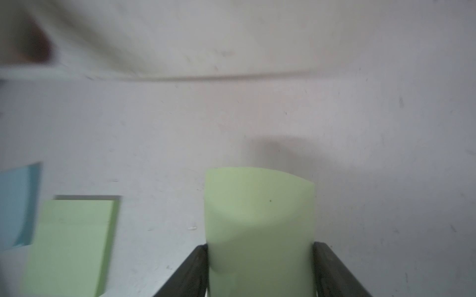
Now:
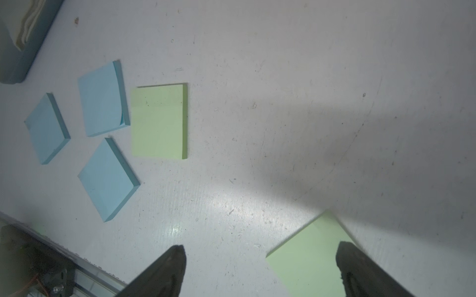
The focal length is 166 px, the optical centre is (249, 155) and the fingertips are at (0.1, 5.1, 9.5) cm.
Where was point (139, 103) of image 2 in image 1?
[51, 219]
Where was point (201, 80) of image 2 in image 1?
[138, 194]
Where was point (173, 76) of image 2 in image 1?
[105, 187]
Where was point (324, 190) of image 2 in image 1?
out of view
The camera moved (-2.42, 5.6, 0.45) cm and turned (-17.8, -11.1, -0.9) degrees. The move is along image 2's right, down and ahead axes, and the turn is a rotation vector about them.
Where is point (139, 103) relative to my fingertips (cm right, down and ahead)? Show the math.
In image 1: (51, 219)
Lens distortion: small, but non-square pixels can throw off triangulation
Estimated depth ≈ 20.5 cm
Right of the camera ≈ -13.6 cm
Down from the camera ≈ -6.0 cm
Offset = (right, down, depth) - fingertips = (-13.6, -6.0, 20.5) - (0.1, 5.1, 9.5) = (-13.7, -11.1, 11.0) cm
Between the fingers? no
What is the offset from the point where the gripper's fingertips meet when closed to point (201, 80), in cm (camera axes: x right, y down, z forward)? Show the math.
In image 1: (138, 194)
Lens distortion: small, but non-square pixels can throw off triangulation
Estimated depth ≈ 17.8 cm
Right of the camera ≈ -5.2 cm
Down from the camera ≈ -7.6 cm
Offset = (right, down, depth) - fingertips = (-5.2, -7.6, 17.8) - (0.1, 5.1, 9.5) = (-5.3, -12.7, 8.3) cm
Between the fingers? no
